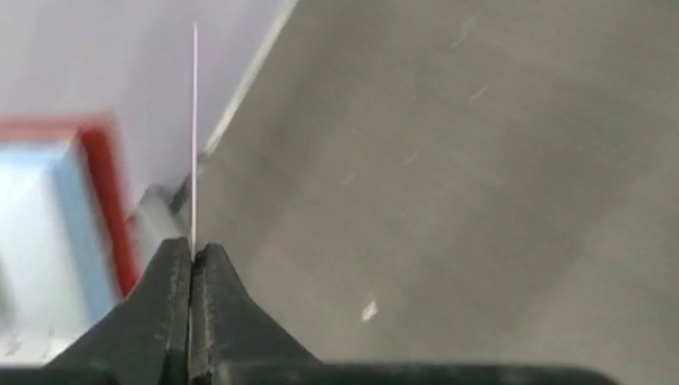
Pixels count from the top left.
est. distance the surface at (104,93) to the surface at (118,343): 0.746 m
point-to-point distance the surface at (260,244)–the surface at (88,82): 0.291 m
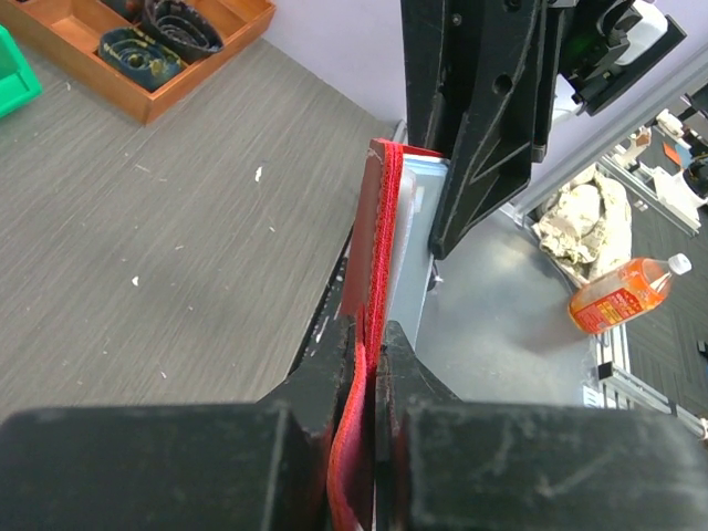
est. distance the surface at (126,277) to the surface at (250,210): 0.181 m
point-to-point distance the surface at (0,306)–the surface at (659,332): 3.223 m
